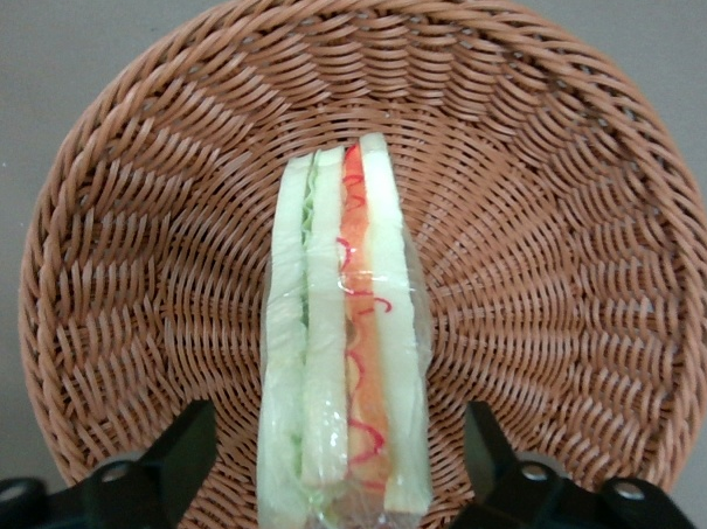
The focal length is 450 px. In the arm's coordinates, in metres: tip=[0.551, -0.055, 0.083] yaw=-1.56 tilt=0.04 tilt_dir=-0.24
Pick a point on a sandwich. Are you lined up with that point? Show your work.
Sandwich: pixel (341, 343)
Spot straight below the gripper: (343, 411)
Offset right in the picture ≈ 0.002 m
Offset up in the picture ≈ 0.032 m
Picture right, in the arm's axes = (cos(yaw), sin(yaw)) = (cos(-1.56), sin(-1.56)) = (0.011, -1.000)
Picture up, in the arm's axes = (-sin(yaw), cos(yaw)) = (1.000, 0.011)
Move = offset right × picture right + offset up × picture up = 0.002 × (0.011, -1.000) + 0.032 × (1.000, 0.011) = (0.032, -0.002) m
Goal = tip + move = (0.551, -0.055) + (0.032, -0.002) = (0.583, -0.057) m
Length of the move = √(0.032² + (-0.002)²) = 0.032 m
Lined up (within 0.02 m)? 0.032 ≥ 0.02, so no
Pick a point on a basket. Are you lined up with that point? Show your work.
Basket: pixel (561, 214)
Spot straight below the gripper: (343, 411)
Offset right in the picture ≈ 0.106 m
Offset up in the picture ≈ 0.069 m
Picture right, in the arm's axes = (cos(yaw), sin(yaw)) = (cos(-1.56), sin(-1.56)) = (0.011, -1.000)
Picture up, in the arm's axes = (-sin(yaw), cos(yaw)) = (1.000, 0.011)
Move = offset right × picture right + offset up × picture up = 0.106 × (0.011, -1.000) + 0.069 × (1.000, 0.011) = (0.070, -0.105) m
Goal = tip + move = (0.551, -0.055) + (0.070, -0.105) = (0.621, -0.160) m
Length of the move = √(0.070² + (-0.105)²) = 0.126 m
Lined up (within 0.02 m)? 0.126 ≥ 0.02, so no
